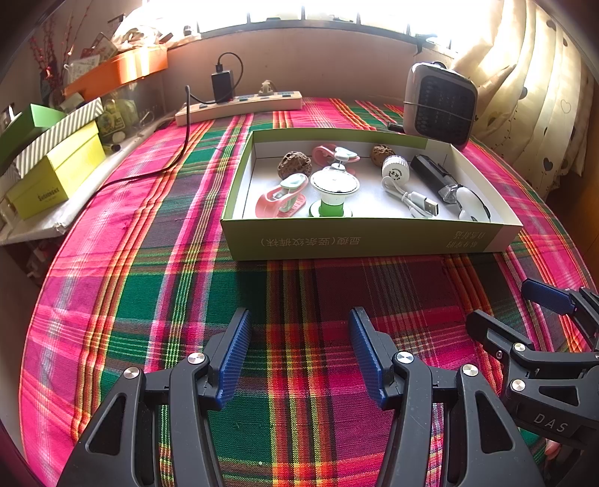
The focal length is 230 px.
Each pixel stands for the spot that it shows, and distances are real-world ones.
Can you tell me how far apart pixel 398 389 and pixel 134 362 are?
141 millimetres

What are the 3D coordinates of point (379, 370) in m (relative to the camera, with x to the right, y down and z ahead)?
(0.028, 0.040, 0.070)

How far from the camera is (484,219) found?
0.145 metres

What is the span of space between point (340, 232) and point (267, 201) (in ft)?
0.184

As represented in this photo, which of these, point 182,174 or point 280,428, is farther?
point 182,174

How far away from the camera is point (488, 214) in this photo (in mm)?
142

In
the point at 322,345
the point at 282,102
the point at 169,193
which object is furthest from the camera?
the point at 282,102

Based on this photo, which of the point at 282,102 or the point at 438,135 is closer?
the point at 438,135

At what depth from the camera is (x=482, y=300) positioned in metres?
0.128

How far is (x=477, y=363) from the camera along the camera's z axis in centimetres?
9.9

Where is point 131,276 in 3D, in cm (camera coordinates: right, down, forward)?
(-12.8, 1.6, 14.2)

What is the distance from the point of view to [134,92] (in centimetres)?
32.2

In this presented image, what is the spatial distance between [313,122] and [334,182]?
234 mm

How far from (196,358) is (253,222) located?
75 mm

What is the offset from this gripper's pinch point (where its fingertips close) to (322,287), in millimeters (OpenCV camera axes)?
(14, -15, 8)

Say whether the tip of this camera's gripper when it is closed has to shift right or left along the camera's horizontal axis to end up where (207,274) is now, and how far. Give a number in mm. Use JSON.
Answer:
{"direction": "left", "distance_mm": 61}

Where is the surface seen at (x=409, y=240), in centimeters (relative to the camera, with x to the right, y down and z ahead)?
(7.1, -0.9, 13.7)

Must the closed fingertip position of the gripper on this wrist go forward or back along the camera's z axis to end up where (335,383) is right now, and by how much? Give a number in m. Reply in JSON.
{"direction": "back", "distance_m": 0.028}

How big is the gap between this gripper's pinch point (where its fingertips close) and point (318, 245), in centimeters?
4.3

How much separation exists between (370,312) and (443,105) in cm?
31.5

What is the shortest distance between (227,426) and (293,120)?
388 millimetres

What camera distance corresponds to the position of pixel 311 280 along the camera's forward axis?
0.142m

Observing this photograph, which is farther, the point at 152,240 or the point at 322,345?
the point at 152,240

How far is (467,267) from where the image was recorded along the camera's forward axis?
146 mm

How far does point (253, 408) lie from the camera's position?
94 mm

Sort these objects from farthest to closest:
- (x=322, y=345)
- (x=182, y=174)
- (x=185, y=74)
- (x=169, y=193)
(x=185, y=74), (x=182, y=174), (x=169, y=193), (x=322, y=345)

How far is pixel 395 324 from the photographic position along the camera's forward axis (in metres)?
0.121
